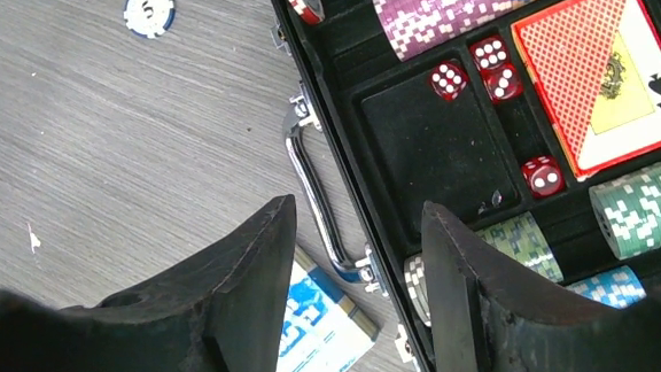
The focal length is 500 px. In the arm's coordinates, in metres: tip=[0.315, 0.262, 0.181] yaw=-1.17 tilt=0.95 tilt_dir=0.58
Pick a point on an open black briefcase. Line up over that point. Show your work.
Open black briefcase: pixel (433, 149)
Spot straight below the gripper: (423, 197)
Error right in the picture ≈ 0.007 m
Error up in the picture ≈ 0.029 m
Picture right, in the arm's axes = (cos(yaw), sin(yaw)) = (cos(-1.17), sin(-1.17)) = (0.390, -0.921)
Picture up, in the arm's axes = (-sin(yaw), cos(yaw)) = (0.921, 0.390)
Move = error right * picture right + error up * picture up = 0.007 * (0.390, -0.921) + 0.029 * (0.921, 0.390) = (0.029, 0.005) m
New position = tip + move = (0.315, 0.262) + (0.029, 0.005) = (0.344, 0.267) m
Length of the move = sqrt(0.029^2 + 0.005^2) = 0.029 m
Lined up before moving (within 0.02 m)? 0.029 >= 0.02, so no
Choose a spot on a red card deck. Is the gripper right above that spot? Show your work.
Red card deck: pixel (605, 75)
Spot straight below the gripper: (423, 197)
Error right in the picture ≈ 0.100 m
Error up in the picture ≈ 0.066 m
Picture right, in the arm's axes = (cos(yaw), sin(yaw)) = (cos(-1.17), sin(-1.17)) = (0.390, -0.921)
Picture up, in the arm's axes = (-sin(yaw), cos(yaw)) = (0.921, 0.390)
Move = error right * picture right + error up * picture up = 0.100 * (0.390, -0.921) + 0.066 * (0.921, 0.390) = (0.100, -0.066) m
New position = tip + move = (0.315, 0.262) + (0.100, -0.066) = (0.415, 0.196) m
Length of the move = sqrt(0.100^2 + (-0.066)^2) = 0.120 m
Lined up (within 0.02 m)? 0.120 >= 0.02, so no
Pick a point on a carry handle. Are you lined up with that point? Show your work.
Carry handle: pixel (306, 184)
Spot straight below the gripper: (423, 197)
Error right in the picture ≈ -0.074 m
Error up in the picture ≈ 0.007 m
Picture right, in the arm's axes = (cos(yaw), sin(yaw)) = (cos(-1.17), sin(-1.17)) = (0.390, -0.921)
Picture up, in the arm's axes = (-sin(yaw), cos(yaw)) = (0.921, 0.390)
Move = error right * picture right + error up * picture up = -0.074 * (0.390, -0.921) + 0.007 * (0.921, 0.390) = (-0.022, 0.071) m
New position = tip + move = (0.315, 0.262) + (-0.022, 0.071) = (0.293, 0.333) m
Length of the move = sqrt((-0.022)^2 + 0.071^2) = 0.074 m
Lined up (within 0.02 m)? 0.074 >= 0.02, so no
